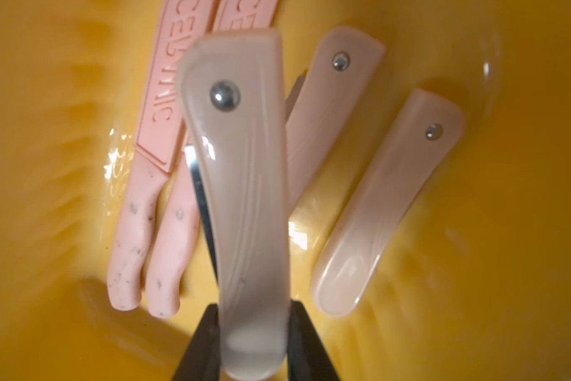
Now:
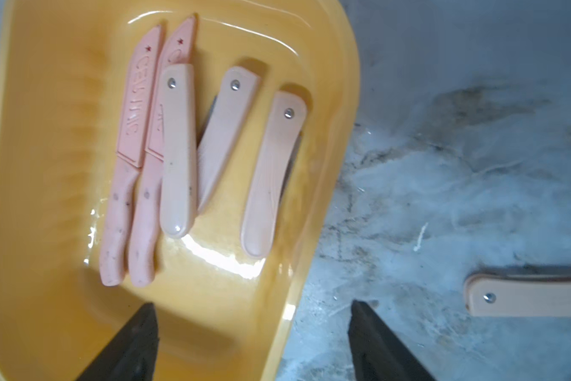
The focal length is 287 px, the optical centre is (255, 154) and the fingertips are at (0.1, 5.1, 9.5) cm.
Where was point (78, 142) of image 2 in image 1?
[72, 128]
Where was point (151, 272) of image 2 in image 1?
[176, 303]
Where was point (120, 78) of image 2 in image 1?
[147, 25]
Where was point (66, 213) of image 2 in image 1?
[59, 224]
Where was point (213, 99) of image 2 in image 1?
[298, 80]
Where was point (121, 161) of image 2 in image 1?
[142, 158]
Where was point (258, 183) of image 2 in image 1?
[358, 226]
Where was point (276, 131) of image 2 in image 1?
[404, 160]
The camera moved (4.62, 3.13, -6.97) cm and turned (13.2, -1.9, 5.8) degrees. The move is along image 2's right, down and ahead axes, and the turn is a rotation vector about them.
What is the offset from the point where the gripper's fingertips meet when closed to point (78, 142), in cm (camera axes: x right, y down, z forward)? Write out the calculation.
Match in image 1: (72, 128)
Lens distortion: small
Corrected for the turn = (72, 128) rotated by (-13.2, 1.9, -5.8) degrees = (85, 212)
Disparity in y = 212 − 142 = 70 px
Pixels from centre = 212 − 154 = 58 px
Depth = (focal length × move down − pixels from centre × move ahead) ÷ disparity = (287 × 3.13 − 58 × (-6.97)) ÷ 70 = (898.31 − (-404.26)) ÷ 70 = 1302.57 ÷ 70 = 18.6 cm
Right of the camera = (x − centre x) × depth ÷ focal length = (78 − 255) × 18.6 ÷ 287 = -11.5 cm
Down from the camera = (y − centre y) × depth ÷ focal length = (142 − 154) × 18.6 ÷ 287 = -0.8 cm
Offset = (right, down, depth) − fingertips = (-11.5, -0.8, 18.6) − (0.1, 5.1, 9.5) = (-11.6, -5.9, 9.1) cm
Would the fingertips close on that exact spot? no
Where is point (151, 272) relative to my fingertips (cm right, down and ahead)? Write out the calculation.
Match in image 1: (176, 303)
Lens distortion: small
Corrected for the turn = (176, 303) rotated by (-13.2, 1.9, -5.8) degrees = (195, 407)
Disparity in y = 407 − 272 = 135 px
Pixels from centre = 407 − 154 = 253 px
Depth = (focal length × move down − pixels from centre × move ahead) ÷ disparity = (287 × 3.13 − 253 × (-6.97)) ÷ 135 = (898.31 − (-1763.41)) ÷ 135 = 2661.72 ÷ 135 = 19.7 cm
Right of the camera ≈ -7.2 cm
Down from the camera ≈ 7.6 cm
Offset = (right, down, depth) − fingertips = (-7.2, 7.6, 19.7) − (0.1, 5.1, 9.5) = (-7.3, 2.5, 10.2) cm
Would the fingertips close on that exact spot? no
